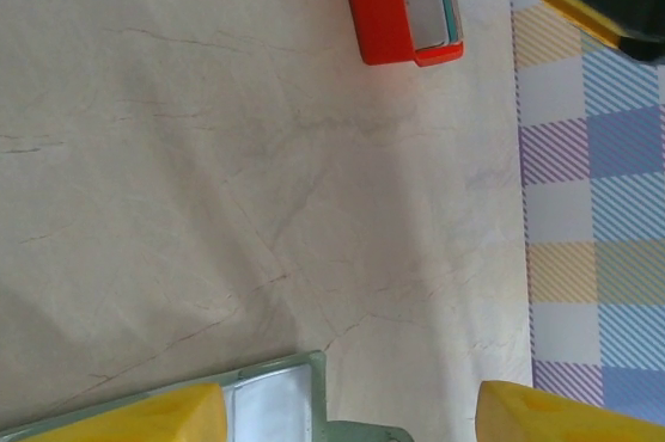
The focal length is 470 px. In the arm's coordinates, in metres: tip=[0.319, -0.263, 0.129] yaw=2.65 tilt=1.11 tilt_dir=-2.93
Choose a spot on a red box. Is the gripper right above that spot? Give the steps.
Red box: at (390, 0)
Spot straight below the gripper: (68, 369)
Error right in the image ≈ 0.150 m
Error up in the image ≈ 0.203 m
Image right, in the arm's axes = (cos(yaw), sin(yaw)) = (cos(2.65), sin(2.65)) = (-0.882, 0.472)
Image up, in the arm's axes = (-sin(yaw), cos(yaw)) = (-0.472, -0.882)
Move = error right × image right + error up × image up = 0.150 × (-0.882, 0.472) + 0.203 × (-0.472, -0.882) = (-0.228, -0.108) m
Goal = tip + move = (0.319, -0.263) + (-0.228, -0.108) = (0.091, -0.371) m
Length of the move = √((-0.228)² + (-0.108)²) = 0.252 m
Lined up (within 0.02 m)? 0.252 ≥ 0.02, so no
